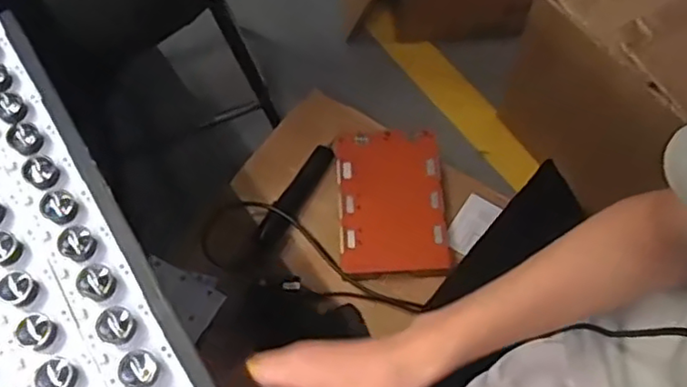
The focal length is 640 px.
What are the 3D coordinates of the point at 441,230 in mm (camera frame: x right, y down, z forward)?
(155, 58, 1016)

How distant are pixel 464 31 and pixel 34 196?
1.207 m

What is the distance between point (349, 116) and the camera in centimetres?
112.4

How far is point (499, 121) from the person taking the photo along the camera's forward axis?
4.455ft

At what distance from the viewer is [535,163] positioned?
130.0cm

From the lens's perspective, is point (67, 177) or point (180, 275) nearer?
point (67, 177)

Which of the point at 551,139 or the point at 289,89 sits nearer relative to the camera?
the point at 551,139

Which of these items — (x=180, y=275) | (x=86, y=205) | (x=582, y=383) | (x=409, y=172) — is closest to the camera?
(x=86, y=205)

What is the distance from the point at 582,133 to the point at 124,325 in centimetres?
101.4

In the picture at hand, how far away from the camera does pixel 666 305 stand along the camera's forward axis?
529 millimetres

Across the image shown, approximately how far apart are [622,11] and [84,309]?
98.7cm

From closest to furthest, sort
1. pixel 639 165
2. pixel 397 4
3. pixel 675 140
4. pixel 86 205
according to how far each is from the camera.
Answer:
pixel 675 140, pixel 86 205, pixel 639 165, pixel 397 4

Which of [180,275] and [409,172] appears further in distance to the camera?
[409,172]

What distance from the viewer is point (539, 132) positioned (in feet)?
4.199

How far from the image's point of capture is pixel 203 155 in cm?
138.7

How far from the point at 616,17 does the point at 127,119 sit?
93.4cm

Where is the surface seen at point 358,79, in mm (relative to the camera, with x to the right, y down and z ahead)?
(34, -260, 1458)

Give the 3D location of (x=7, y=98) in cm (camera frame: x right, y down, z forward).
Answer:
(-25.8, -7.3, 49.3)

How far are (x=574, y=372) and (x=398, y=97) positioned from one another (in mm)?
963

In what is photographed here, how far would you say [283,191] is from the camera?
1.086 m

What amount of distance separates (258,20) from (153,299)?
1123 millimetres

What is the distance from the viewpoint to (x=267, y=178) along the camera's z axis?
1.088 metres

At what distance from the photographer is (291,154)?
109.9cm
